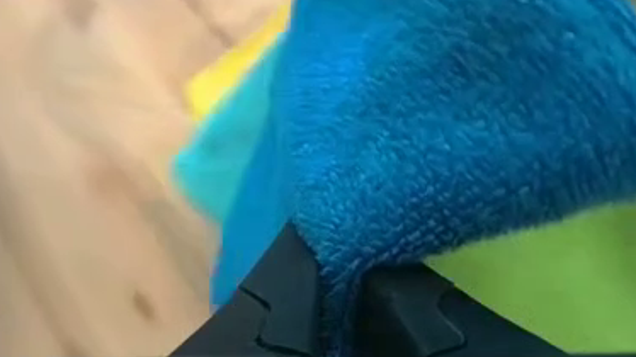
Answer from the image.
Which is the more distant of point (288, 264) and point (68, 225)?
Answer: Point (68, 225) is farther.
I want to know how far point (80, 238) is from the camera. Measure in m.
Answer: Somewhere near 0.343m.
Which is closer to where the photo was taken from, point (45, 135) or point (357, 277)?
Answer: Looks like point (357, 277).
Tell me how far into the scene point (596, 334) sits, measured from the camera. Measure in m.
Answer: Looks like 0.168m.
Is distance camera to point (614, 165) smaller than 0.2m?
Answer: Yep.
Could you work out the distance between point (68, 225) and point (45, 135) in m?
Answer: It's about 0.066m.
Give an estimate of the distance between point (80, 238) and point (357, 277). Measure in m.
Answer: Roughly 0.301m.
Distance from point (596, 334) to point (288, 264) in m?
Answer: ~0.126m
